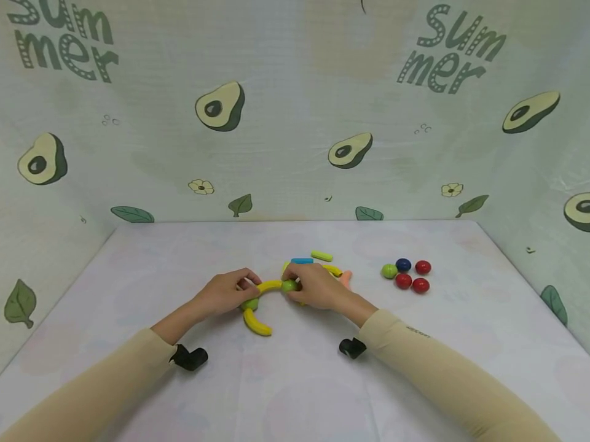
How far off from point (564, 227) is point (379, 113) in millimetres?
435

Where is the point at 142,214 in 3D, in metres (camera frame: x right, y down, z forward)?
(-0.400, -0.018, 0.769)

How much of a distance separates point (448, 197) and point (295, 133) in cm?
45.3

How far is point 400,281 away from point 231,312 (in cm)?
35.4

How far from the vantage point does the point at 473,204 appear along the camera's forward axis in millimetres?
742

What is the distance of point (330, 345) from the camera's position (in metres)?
0.50

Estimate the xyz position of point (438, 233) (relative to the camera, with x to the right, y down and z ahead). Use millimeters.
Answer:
(394, 38, 748)

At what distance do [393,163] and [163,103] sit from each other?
1.595 feet

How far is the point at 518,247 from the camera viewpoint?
2.036 ft

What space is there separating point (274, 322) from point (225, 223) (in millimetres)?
369

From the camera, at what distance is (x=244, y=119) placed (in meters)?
0.55

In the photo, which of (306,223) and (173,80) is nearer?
(173,80)

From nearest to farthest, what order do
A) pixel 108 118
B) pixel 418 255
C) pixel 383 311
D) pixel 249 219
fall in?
pixel 383 311
pixel 108 118
pixel 418 255
pixel 249 219

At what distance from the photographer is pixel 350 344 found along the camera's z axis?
45.8 cm

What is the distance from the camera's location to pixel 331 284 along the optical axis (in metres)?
0.48

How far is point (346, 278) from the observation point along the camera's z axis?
0.61 metres

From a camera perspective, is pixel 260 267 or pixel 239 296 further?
pixel 260 267

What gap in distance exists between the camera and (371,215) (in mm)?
769

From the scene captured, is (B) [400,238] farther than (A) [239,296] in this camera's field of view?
Yes

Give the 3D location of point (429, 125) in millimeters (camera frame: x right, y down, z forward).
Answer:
(280, -222, 569)

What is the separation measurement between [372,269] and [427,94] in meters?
0.42

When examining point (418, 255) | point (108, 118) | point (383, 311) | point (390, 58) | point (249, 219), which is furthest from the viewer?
point (249, 219)

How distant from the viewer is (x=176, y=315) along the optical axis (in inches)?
17.57
